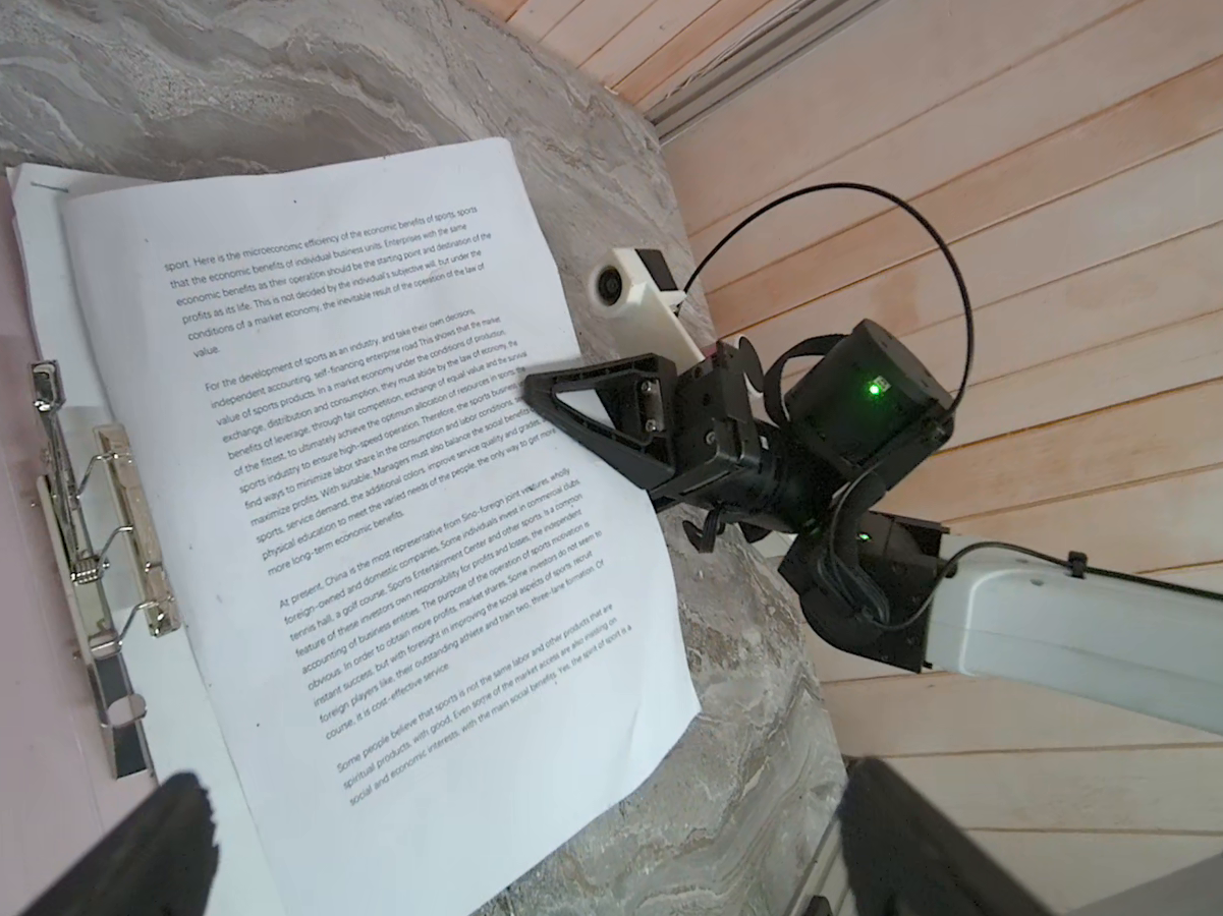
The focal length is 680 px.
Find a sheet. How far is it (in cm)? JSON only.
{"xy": [419, 564], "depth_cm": 29.6}
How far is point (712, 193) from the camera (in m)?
0.827
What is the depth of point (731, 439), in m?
0.325
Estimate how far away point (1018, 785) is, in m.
0.667
